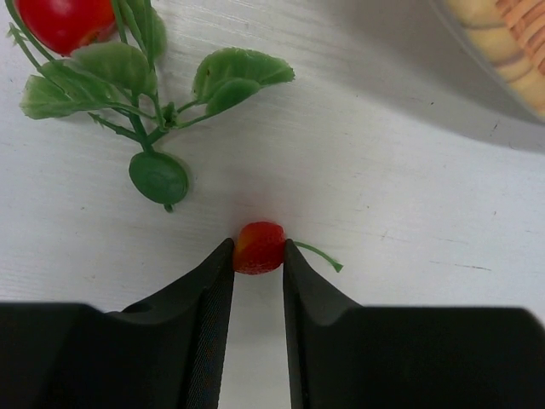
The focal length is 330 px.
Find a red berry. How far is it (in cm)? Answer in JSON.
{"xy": [261, 240], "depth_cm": 13.8}
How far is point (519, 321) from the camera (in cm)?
3.2
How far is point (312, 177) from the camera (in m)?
0.138
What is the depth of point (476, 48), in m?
0.063
